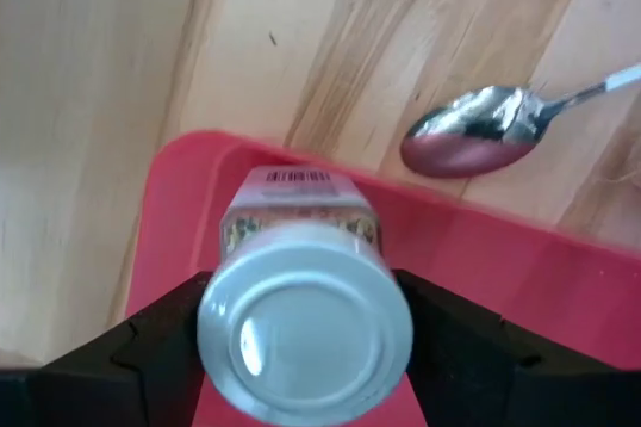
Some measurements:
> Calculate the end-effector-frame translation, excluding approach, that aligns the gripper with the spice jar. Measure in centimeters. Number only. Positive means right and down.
[-0.3, -2.5]
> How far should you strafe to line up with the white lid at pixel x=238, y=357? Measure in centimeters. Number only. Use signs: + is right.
-1.6
